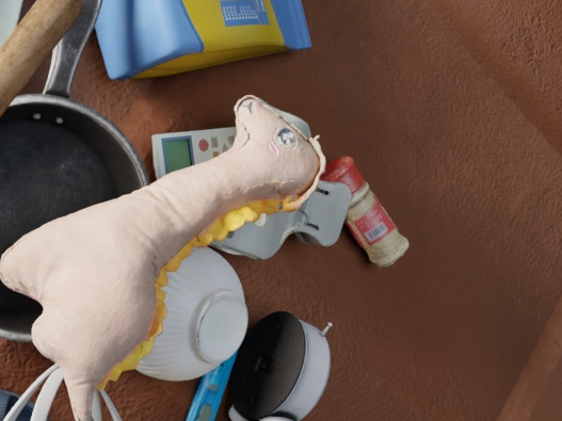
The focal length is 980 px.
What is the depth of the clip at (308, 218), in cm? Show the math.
Edge pixels: (302, 119), (231, 254)
Physical size ~ 13.2 cm
Size in the image = sqrt((302 - 231)**2 + (254 - 119)**2) = 153 px
Distance = focal length * physical size / size in the image = 980 * 13.2 / 153 = 84.5 cm
